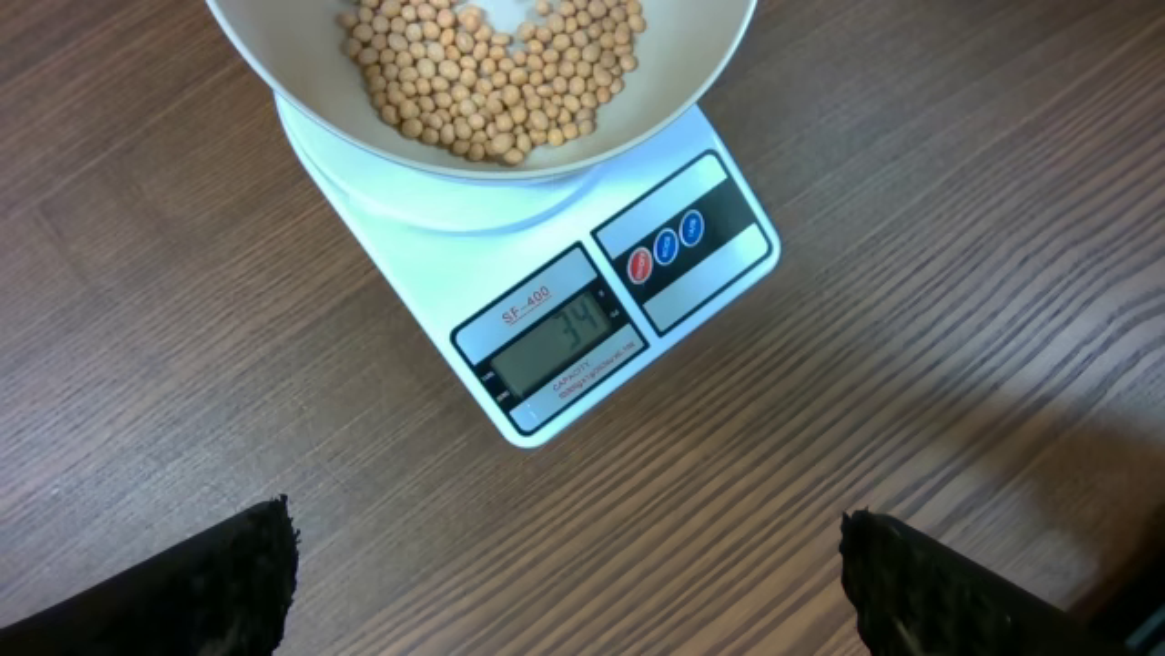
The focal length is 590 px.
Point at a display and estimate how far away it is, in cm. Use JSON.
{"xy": [576, 327], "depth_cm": 25.1}
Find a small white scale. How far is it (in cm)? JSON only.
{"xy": [556, 297], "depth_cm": 24.8}
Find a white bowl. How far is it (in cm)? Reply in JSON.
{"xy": [284, 33], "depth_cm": 18.9}
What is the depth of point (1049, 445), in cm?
30.1
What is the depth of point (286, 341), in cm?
25.1
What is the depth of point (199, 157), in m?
0.249
